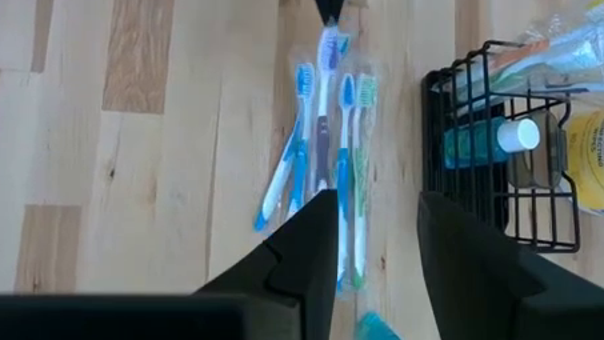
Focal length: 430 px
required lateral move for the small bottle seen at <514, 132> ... right
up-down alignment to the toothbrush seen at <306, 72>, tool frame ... 2.3 cm down
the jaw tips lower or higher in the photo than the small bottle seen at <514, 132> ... lower
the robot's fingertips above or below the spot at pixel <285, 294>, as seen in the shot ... above
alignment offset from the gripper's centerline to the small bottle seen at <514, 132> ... 11.7 cm to the right, 5.4 cm down
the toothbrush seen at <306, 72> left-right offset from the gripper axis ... 3.7 cm to the left
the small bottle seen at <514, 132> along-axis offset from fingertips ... 19.7 cm
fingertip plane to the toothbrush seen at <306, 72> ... 25.7 cm
